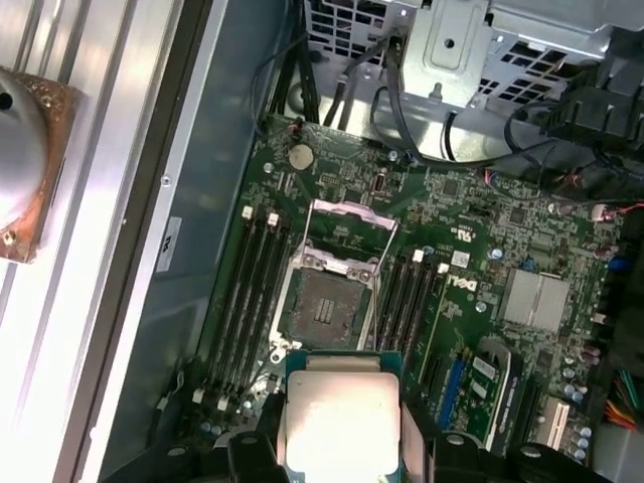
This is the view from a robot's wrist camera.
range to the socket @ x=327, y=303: 320 millimetres.
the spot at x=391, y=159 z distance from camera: 322 millimetres.
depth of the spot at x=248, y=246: 321 millimetres.
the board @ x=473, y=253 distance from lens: 321 millimetres.
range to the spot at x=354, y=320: 320 millimetres.
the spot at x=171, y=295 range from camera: 239 millimetres.
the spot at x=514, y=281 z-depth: 310 millimetres.
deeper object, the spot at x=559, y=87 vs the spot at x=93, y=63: The spot at x=93, y=63.
